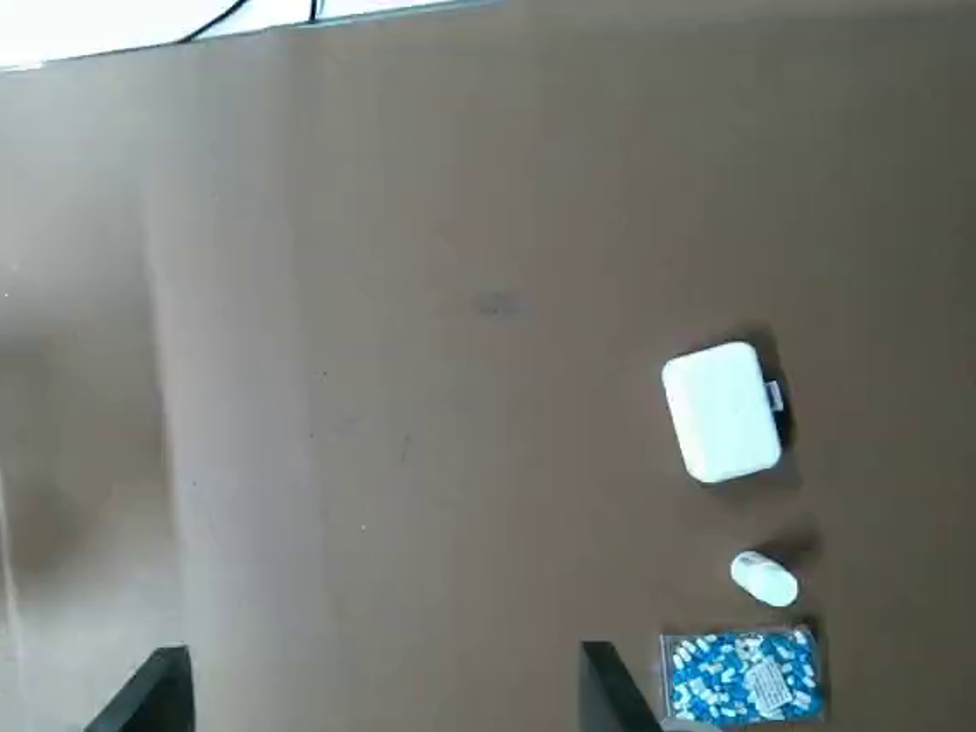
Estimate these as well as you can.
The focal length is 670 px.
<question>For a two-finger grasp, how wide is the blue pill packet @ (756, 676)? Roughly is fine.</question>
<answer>Around 0.08 m</answer>
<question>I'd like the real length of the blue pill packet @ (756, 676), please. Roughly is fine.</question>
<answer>Around 0.13 m</answer>
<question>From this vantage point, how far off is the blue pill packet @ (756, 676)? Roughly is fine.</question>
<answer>Around 0.57 m</answer>
